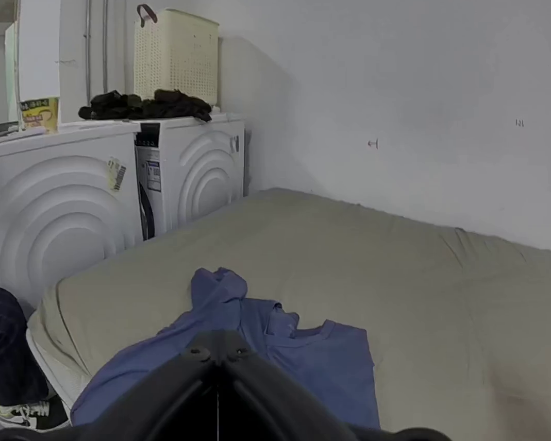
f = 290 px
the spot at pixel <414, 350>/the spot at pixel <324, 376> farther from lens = spot at pixel <414, 350>
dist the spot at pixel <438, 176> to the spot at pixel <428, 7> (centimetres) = 71.0
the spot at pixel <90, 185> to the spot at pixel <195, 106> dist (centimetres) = 52.6
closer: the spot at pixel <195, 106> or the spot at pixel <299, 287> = spot at pixel <299, 287>
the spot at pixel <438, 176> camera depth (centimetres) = 114.4
